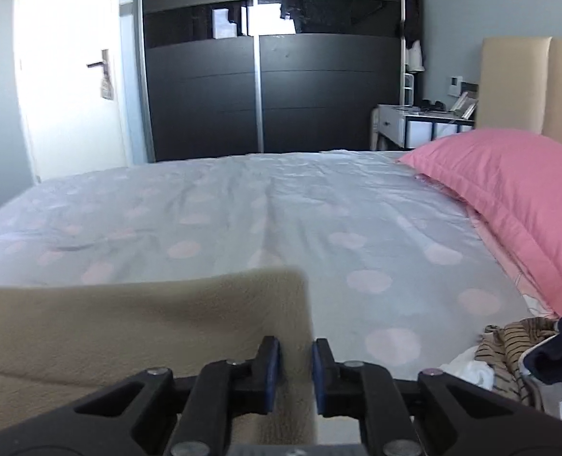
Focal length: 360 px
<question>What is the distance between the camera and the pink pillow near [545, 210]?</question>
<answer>544 millimetres</answer>
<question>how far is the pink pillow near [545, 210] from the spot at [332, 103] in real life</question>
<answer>1773 millimetres</answer>
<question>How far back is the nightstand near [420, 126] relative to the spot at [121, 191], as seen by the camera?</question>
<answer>399 millimetres</answer>
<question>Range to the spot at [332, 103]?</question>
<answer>2149 millimetres</answer>
